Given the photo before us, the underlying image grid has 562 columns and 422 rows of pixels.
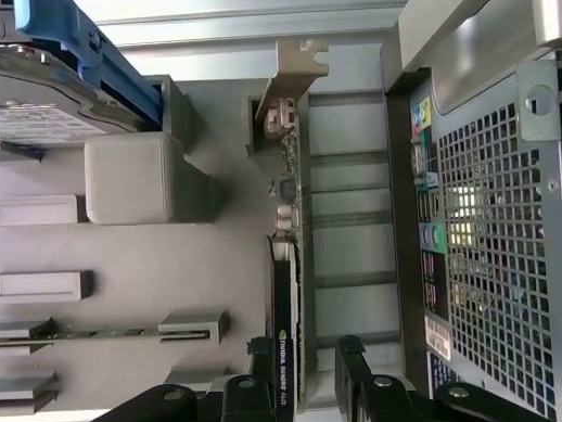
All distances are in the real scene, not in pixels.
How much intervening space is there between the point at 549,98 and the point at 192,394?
0.426ft

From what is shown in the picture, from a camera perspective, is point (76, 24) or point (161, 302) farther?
point (161, 302)

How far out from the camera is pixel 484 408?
9.6 centimetres

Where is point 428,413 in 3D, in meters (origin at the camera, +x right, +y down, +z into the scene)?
(0.036, 0.049, 0.101)

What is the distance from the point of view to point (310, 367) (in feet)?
0.887

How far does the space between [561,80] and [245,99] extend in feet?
0.496

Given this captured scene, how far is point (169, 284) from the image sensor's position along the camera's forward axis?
0.274 metres

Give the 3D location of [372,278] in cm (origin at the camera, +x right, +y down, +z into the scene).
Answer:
(6.0, 4.4, 27.8)

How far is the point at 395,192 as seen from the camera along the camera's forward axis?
26.0cm

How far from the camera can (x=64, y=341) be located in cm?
24.5

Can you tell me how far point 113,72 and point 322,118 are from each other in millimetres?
144

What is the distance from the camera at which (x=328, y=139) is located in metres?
0.281

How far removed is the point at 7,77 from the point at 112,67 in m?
0.040

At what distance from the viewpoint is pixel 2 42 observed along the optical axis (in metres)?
0.125

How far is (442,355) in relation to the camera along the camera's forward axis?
9.25 inches

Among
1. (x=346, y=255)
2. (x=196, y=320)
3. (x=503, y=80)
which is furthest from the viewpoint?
(x=346, y=255)

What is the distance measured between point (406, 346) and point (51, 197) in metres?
0.236

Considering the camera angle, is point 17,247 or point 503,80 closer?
point 503,80

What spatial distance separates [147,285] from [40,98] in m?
0.143

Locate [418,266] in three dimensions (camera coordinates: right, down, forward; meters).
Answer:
(0.084, 0.034, 0.259)

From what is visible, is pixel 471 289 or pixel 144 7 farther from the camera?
pixel 144 7

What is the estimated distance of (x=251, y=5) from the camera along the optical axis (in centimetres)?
28.2

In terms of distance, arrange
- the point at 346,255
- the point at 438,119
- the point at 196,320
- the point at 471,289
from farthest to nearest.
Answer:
1. the point at 346,255
2. the point at 196,320
3. the point at 438,119
4. the point at 471,289
